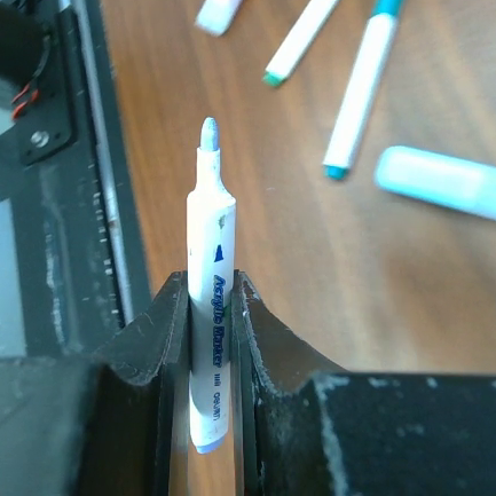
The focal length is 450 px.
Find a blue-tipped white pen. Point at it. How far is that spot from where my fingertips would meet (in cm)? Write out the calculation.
Where the fingertips would meet: pixel (211, 282), depth ~ 14.9 cm
Blue-tipped white pen: pixel (378, 38), depth ~ 25.0 cm
Ahead = object depth - fingertip depth = 25.0 - 14.9 = 10.1 cm
Right of the fingertips ~ 9.2 cm
Down from the fingertips ~ -12.4 cm
Straight-line distance = sqrt(ahead**2 + right**2 + down**2) = sqrt(10.1**2 + 9.2**2 + (-12.4)**2) = 18.5 cm
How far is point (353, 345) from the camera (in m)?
0.25
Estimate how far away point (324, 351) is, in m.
0.26
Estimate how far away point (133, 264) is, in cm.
34.6
